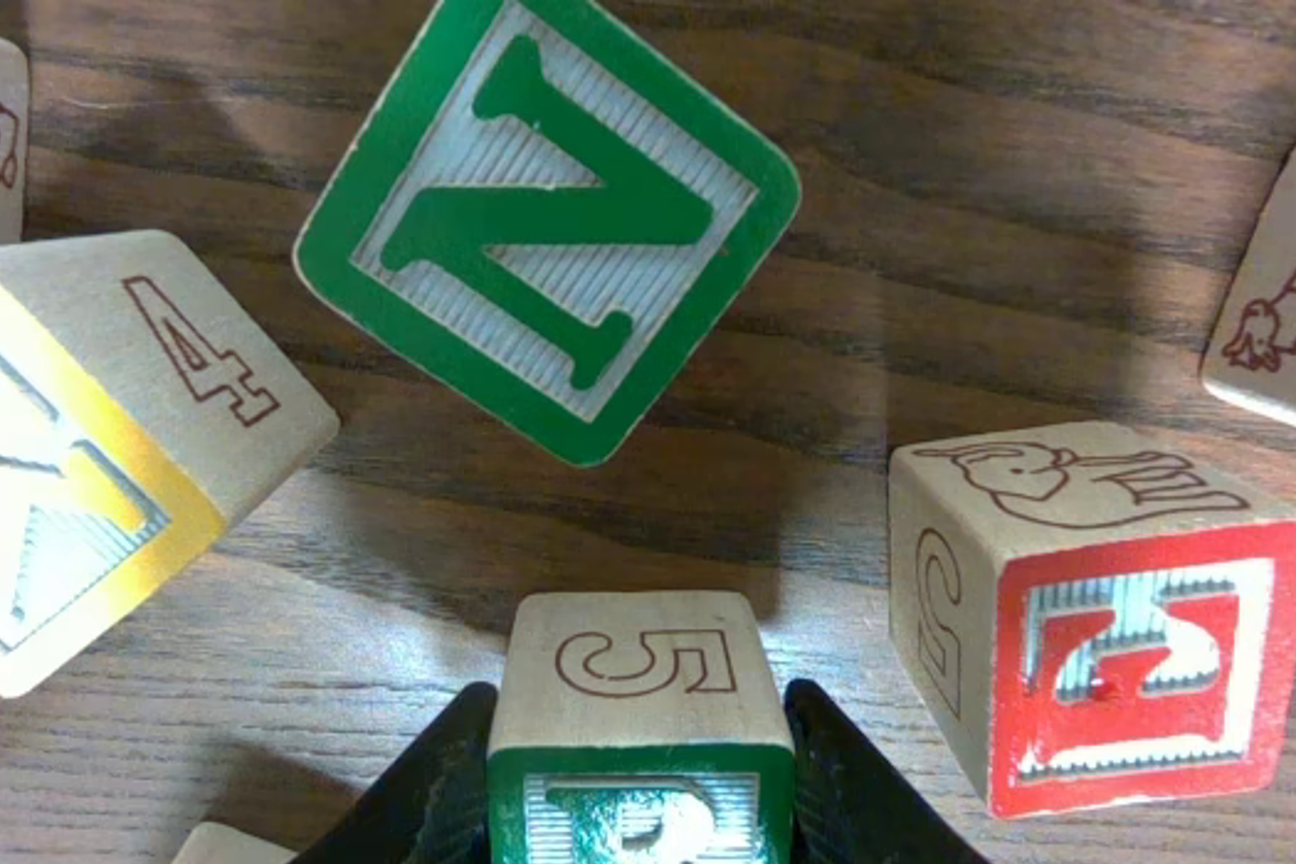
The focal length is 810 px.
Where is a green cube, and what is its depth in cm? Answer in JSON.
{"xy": [559, 206], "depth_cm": 6.0}
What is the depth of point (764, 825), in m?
0.08
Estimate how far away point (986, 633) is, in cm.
7.5
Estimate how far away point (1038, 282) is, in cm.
9.3
